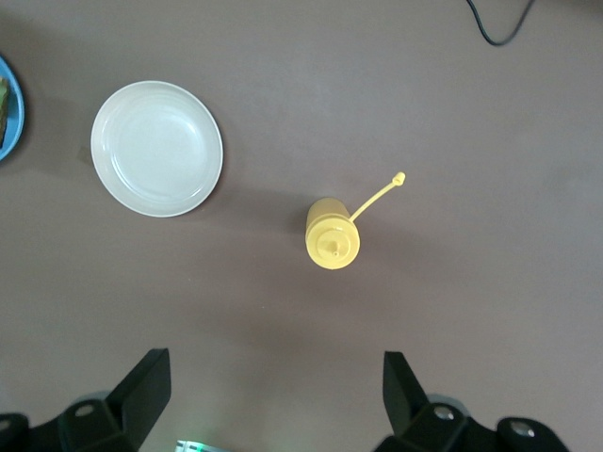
Query: If the cream-white plate @ (x=155, y=141) stays put, which way does the yellow squeeze bottle @ (x=332, y=231) go to reach it, right or left?
Result: left
Query: If the robot picked up the yellow squeeze bottle @ (x=332, y=231), would it need to carry it left or right to reach the blue plate @ (x=15, y=121)?
Result: left
Query: Looking from the yellow squeeze bottle @ (x=332, y=231) in the image, is the blue plate @ (x=15, y=121) up or down?
Result: up
Query: From this view, does the cream-white plate @ (x=155, y=141) appear narrower than 400 millimetres? (Y/N)
Result: Y
Query: Regarding the picture, is the cream-white plate @ (x=155, y=141) down or up from the yellow squeeze bottle @ (x=332, y=231)?
Result: up
